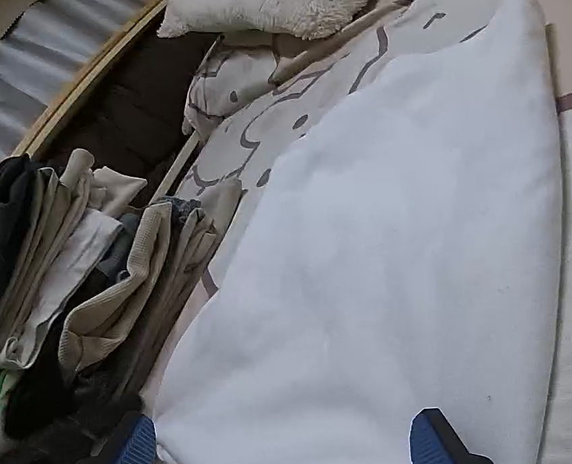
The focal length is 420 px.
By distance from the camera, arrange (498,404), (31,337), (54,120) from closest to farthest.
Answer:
(498,404), (31,337), (54,120)

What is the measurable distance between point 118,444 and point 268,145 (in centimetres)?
43.4

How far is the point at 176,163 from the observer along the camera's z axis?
79.7 centimetres

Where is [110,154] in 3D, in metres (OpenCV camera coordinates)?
(-0.342, -0.164, 0.762)

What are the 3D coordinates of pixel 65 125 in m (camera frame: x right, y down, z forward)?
(-0.430, -0.229, 0.724)

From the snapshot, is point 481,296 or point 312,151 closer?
point 481,296

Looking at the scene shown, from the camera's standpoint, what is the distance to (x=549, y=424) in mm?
78

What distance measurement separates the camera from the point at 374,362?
5.25 inches

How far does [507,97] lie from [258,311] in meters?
0.15

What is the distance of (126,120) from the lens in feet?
2.60

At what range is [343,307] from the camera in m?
0.16

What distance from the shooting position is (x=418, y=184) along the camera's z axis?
0.552ft

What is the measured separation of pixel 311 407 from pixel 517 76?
160mm

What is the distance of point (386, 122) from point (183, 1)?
2.077ft

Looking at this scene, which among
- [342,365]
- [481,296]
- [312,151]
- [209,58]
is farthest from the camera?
[209,58]

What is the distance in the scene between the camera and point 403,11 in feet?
1.38

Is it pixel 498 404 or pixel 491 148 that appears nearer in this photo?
pixel 498 404

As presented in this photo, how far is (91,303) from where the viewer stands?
0.993 feet

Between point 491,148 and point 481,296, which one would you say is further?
point 491,148

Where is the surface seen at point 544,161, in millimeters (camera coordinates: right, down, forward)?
(86, -28, 120)

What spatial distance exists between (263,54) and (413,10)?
13.14 inches

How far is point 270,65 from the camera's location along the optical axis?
654 mm

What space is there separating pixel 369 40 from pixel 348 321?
401mm
